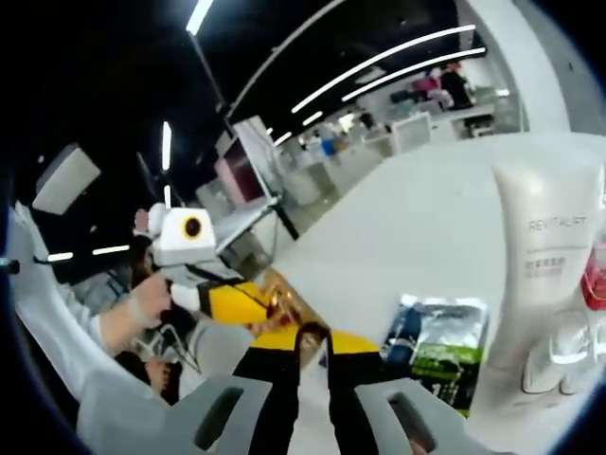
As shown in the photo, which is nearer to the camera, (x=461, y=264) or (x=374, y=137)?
(x=461, y=264)

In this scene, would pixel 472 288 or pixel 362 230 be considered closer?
pixel 472 288

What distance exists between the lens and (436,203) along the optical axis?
38.7 centimetres

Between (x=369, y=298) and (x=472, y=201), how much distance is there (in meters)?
0.297

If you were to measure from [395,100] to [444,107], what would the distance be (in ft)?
3.649

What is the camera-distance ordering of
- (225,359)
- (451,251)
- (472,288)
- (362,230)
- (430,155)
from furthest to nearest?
(430,155), (362,230), (225,359), (451,251), (472,288)

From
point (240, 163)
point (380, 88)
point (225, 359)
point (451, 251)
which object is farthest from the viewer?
point (380, 88)

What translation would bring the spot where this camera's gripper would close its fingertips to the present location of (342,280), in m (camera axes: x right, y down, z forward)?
(0.037, 0.021, 0.218)

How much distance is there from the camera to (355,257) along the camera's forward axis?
0.386 m

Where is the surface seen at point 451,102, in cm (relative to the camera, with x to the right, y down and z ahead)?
(222.7, -218.5, 217.3)

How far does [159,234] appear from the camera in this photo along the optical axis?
0.182 meters

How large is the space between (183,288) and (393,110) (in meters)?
4.341

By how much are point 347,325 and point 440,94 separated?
3.968 metres

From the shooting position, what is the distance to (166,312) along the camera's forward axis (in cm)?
20.9

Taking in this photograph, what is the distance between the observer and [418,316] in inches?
7.99

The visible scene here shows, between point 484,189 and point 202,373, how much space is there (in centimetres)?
70.2

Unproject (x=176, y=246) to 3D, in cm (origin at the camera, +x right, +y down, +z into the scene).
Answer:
(-15.0, 1.1, 18.1)

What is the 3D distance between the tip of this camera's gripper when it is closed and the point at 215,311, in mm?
91

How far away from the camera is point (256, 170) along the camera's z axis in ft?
1.882

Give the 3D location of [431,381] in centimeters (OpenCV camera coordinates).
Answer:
(10.9, 13.6, 12.8)

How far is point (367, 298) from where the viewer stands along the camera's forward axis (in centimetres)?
27.8

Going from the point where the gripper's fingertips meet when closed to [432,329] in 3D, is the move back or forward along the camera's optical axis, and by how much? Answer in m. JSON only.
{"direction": "forward", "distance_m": 0.049}

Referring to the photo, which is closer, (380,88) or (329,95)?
(380,88)

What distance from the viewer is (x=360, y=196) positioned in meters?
0.675

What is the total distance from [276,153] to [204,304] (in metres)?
4.651

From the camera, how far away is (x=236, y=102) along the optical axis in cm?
324.3

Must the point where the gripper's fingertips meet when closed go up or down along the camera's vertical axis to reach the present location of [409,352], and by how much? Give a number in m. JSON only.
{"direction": "down", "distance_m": 0.067}
